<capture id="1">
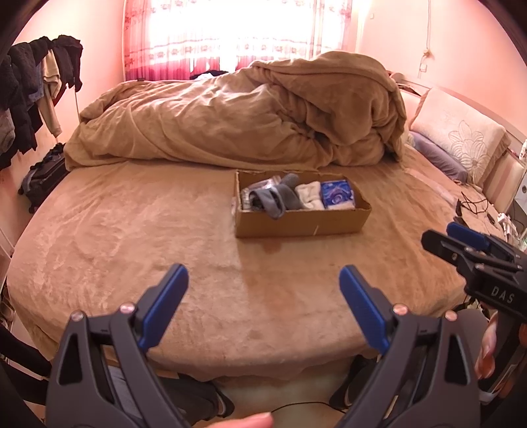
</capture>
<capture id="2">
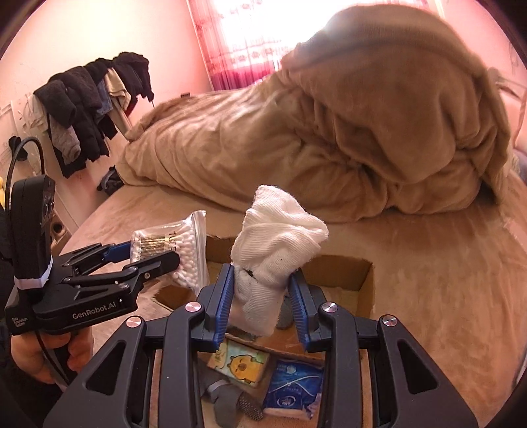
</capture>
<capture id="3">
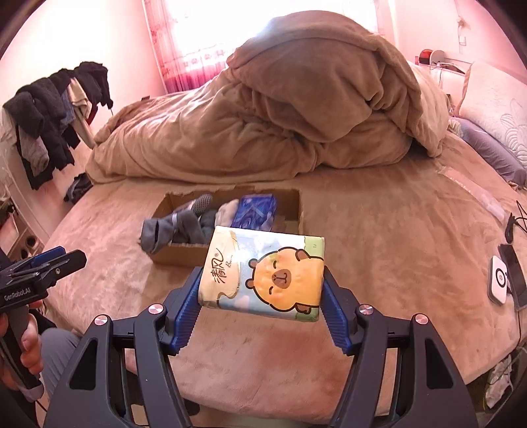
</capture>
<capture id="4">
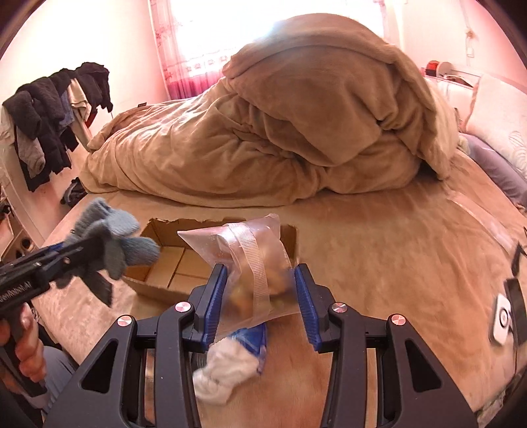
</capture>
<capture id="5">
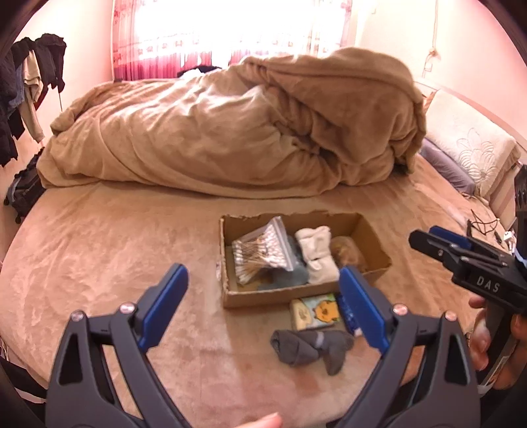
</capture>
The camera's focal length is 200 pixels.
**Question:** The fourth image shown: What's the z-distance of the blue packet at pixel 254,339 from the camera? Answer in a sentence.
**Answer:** The camera is 20.7 cm from the blue packet at pixel 254,339.

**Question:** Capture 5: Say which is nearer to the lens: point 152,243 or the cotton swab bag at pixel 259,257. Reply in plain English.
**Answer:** The cotton swab bag at pixel 259,257, by the look of it.

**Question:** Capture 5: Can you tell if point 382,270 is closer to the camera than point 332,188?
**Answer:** Yes.

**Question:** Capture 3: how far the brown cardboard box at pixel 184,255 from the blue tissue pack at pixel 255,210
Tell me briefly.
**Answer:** ~12.2 cm

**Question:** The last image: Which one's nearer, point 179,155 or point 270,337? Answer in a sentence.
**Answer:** Point 270,337 is in front.

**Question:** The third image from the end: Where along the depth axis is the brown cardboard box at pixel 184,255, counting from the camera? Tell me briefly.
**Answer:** 27.7 cm or so.

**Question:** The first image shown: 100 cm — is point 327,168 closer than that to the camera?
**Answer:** Yes.

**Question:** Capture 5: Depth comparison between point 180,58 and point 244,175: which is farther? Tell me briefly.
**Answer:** Looks like point 180,58.

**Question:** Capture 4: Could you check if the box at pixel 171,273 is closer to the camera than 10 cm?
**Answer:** No.

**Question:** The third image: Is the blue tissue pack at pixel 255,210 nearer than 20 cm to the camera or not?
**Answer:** No.

